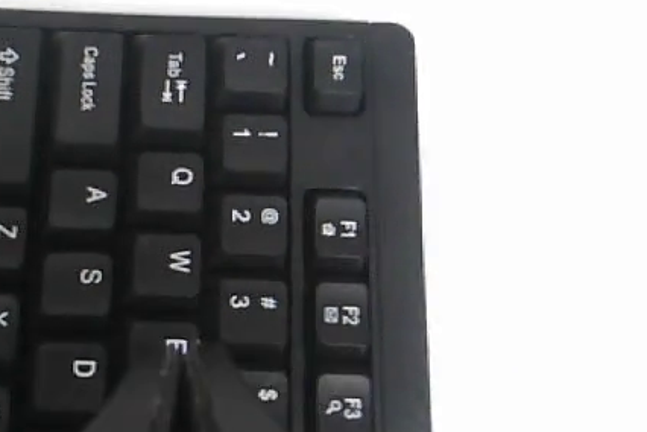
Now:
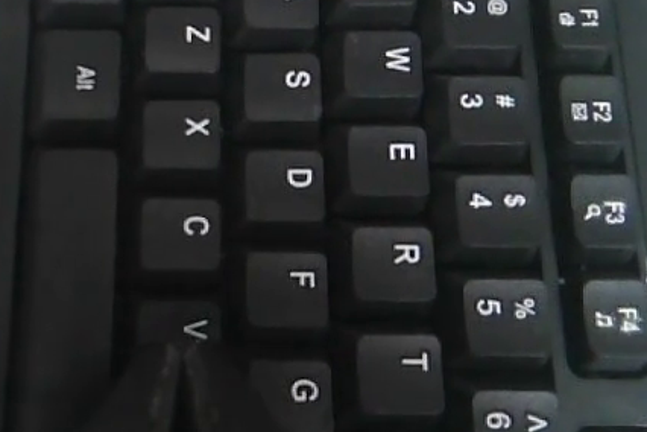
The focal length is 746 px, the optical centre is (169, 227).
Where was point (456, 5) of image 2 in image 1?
[234, 213]
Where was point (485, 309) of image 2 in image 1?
out of view
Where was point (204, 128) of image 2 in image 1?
[3, 320]
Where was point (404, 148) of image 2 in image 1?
[179, 344]
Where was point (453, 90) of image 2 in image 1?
[224, 291]
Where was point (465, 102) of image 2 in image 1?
[234, 303]
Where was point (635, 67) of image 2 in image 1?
[389, 272]
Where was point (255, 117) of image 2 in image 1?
[50, 312]
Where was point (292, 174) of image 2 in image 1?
[78, 365]
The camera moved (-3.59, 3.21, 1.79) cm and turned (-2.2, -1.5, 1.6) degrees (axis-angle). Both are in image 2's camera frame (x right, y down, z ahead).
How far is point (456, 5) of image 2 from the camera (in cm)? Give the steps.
Match in image 1: (234, 213)
Lens distortion: small
With the camera's turn undone = (234, 213) rotated by (2.2, 1.5, -1.6) degrees = (253, 182)
Shift in x = 253 - 456 = -203 px
Pixels from centre = 253 - 169 = 84 px
Depth = (focal length * move right - pixels from centre * move ahead) / shift = (746 * (-3.59) - 84 * 1.79) / (-203) = (-2678.14 - 150.36) / (-203) = -2828.5 / (-203) = 13.9 cm
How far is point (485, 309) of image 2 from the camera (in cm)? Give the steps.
Match in image 1: out of view, so can't triangulate
Depth ~ 12.8 cm
